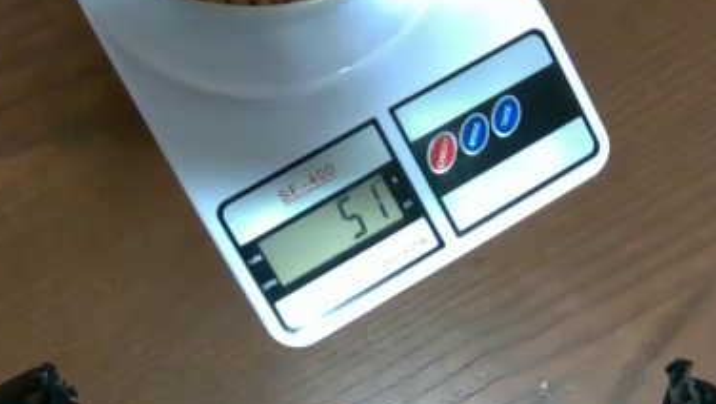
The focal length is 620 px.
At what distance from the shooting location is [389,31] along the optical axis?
211 millimetres

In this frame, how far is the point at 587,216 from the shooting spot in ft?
0.83

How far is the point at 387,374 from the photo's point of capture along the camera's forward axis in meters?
0.24

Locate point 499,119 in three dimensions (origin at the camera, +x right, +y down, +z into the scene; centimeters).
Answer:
(5.4, -3.2, 23.6)

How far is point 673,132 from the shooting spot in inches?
10.20

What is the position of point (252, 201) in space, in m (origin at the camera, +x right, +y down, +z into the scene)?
(-0.038, 0.000, 0.225)

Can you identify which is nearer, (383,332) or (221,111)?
(221,111)

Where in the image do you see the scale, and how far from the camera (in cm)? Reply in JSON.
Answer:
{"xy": [387, 204], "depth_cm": 23.2}

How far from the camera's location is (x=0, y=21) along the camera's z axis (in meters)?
0.24

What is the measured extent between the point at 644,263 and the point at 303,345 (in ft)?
0.47

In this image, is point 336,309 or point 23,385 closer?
point 23,385

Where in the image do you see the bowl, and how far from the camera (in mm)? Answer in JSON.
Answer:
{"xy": [242, 14], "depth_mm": 180}

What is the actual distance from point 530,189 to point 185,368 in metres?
0.15

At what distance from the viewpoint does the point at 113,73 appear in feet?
0.81

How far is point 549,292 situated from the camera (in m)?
0.25

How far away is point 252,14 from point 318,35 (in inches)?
1.04

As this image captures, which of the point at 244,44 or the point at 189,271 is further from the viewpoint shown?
the point at 189,271

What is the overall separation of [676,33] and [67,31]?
254 millimetres

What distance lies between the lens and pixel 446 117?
233 millimetres
